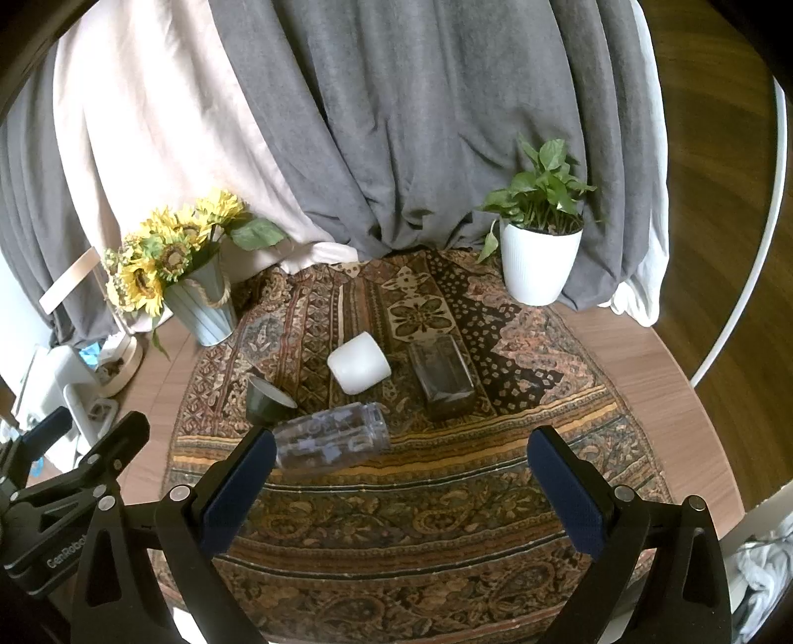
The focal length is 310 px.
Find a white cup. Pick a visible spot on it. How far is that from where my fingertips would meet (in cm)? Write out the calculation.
Where the fingertips would meet: at (403, 424), depth ≈ 12.9 cm
White cup: at (359, 365), depth ≈ 37.6 cm
Ahead = object depth − fingertip depth = 37.6 − 12.9 = 24.7 cm
Right of the fingertips ≈ -5.2 cm
Down from the fingertips ≈ -0.5 cm
Straight-line distance = √(ahead² + right² + down²) = √(24.7² + (-5.2)² + (-0.5)²) = 25.2 cm
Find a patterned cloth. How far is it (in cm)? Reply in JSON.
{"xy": [439, 540], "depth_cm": 25.9}
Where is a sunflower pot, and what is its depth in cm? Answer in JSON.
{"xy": [199, 300], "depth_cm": 44.1}
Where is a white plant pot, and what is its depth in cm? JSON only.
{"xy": [535, 260], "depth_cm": 42.5}
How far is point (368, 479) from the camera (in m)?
0.317
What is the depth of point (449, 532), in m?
0.264
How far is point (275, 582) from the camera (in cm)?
22.7
